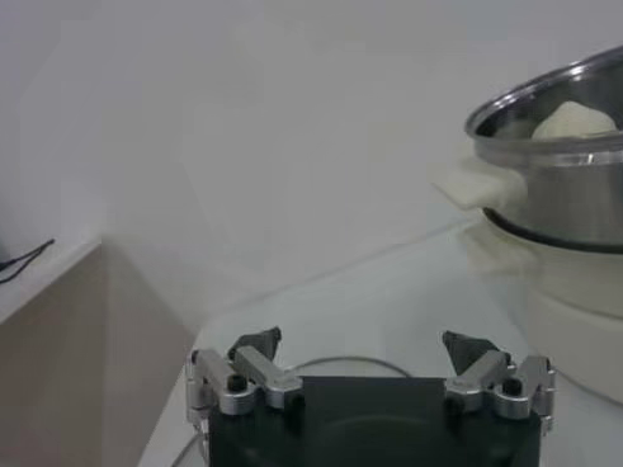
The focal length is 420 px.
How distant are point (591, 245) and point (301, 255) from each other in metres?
0.470

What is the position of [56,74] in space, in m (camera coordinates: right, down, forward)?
(-0.352, -0.220, 0.610)

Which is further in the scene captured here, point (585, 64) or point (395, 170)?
point (395, 170)

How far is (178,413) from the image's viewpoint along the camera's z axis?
521 mm

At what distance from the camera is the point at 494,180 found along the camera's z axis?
283mm

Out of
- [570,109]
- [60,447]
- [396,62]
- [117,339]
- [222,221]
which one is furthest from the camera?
[60,447]

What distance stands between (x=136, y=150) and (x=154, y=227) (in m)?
0.120

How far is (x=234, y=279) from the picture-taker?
2.289 feet

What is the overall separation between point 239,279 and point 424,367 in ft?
1.203

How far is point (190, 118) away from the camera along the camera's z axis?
2.026ft

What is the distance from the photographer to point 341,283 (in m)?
0.636

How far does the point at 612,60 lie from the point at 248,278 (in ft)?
1.835

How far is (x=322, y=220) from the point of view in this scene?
65.6 cm

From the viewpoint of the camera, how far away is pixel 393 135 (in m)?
0.608

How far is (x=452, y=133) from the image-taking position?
603 millimetres

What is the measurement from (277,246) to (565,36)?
52.4cm

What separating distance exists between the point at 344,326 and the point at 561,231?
0.320 m

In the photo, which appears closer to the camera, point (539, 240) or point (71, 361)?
point (539, 240)

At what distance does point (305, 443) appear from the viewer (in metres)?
0.131

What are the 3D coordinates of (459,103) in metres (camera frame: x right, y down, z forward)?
(0.214, -0.187, 0.589)

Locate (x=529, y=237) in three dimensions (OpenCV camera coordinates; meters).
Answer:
(0.158, 0.003, 0.290)

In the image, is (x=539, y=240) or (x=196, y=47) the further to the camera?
(x=196, y=47)

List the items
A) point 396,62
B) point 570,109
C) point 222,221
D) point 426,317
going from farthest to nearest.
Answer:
1. point 222,221
2. point 396,62
3. point 426,317
4. point 570,109
